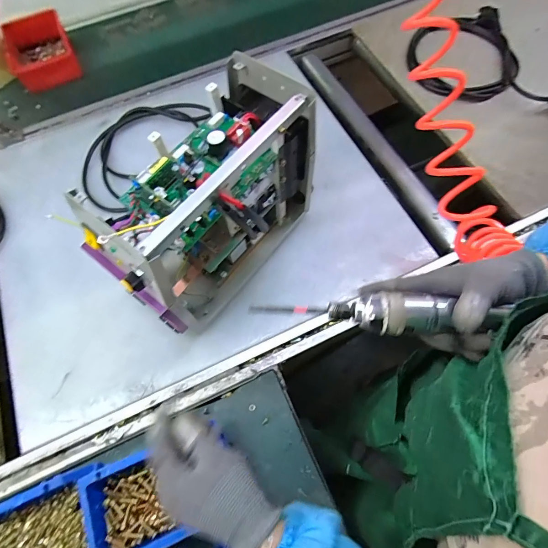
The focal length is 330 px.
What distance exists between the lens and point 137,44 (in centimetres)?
84.3

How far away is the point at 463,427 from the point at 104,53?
1.023 meters

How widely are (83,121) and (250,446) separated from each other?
740 mm

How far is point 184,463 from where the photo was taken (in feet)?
0.961

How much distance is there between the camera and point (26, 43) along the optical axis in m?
0.849

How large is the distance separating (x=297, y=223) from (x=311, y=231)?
3.0cm

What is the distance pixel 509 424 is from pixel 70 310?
0.593 meters

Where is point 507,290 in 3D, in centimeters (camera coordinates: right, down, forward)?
(20.5, 1.5, 29.1)

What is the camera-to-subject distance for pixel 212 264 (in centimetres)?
47.2

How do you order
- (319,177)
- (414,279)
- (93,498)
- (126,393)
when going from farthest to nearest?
1. (319,177)
2. (126,393)
3. (93,498)
4. (414,279)

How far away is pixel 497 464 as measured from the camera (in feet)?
0.605

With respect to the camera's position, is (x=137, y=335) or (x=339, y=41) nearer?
(x=137, y=335)

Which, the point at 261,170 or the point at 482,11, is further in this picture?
the point at 482,11

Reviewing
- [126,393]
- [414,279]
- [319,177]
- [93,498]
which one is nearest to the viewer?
[414,279]

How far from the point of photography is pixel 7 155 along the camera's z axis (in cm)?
67.8

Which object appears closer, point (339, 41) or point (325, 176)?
point (325, 176)

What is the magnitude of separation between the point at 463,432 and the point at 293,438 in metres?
0.279

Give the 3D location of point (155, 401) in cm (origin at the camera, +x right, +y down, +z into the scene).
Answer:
(-17.5, 18.9, 49.1)

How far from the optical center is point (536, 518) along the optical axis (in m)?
0.160

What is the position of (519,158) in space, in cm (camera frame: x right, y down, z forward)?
(47.5, -22.4, 64.3)

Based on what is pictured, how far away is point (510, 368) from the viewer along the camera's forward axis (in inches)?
9.09

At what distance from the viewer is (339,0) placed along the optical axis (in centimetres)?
100.8

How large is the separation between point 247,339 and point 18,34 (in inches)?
38.59
